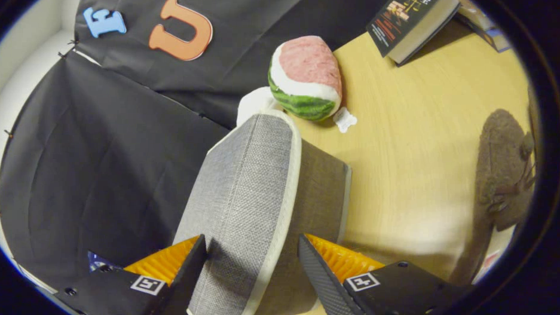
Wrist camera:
Operator: Is the spot at (196, 85) at a shallower depth than the spot at (323, 94)?
Robot: no
Operator: How far does the camera sit from the watermelon plush toy at (305, 78)?
Robot: 32.0 centimetres
Operator: Tell me the distance between the spot at (323, 94) and the spot at (142, 250).
Robot: 126.2 centimetres
